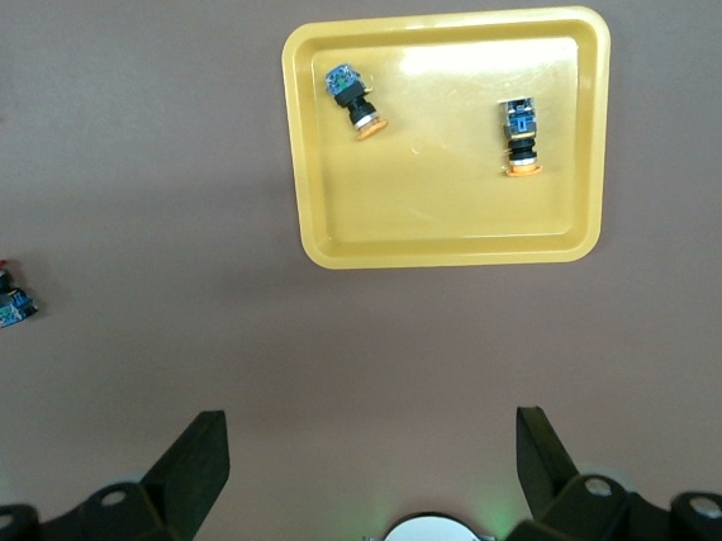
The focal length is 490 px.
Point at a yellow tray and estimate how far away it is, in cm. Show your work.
Pixel: (438, 237)
Opposite edges: (291, 149), (606, 132)
Apparent span = √((606 - 291)² + (149 - 132)²) = 315 px
Actual span ≈ 33.2 cm
Depth = focal length · actual span / apparent span = 490 · 33.2 / 315 = 51.6 cm
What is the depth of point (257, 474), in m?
0.683
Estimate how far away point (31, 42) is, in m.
0.542
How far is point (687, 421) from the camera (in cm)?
61.7
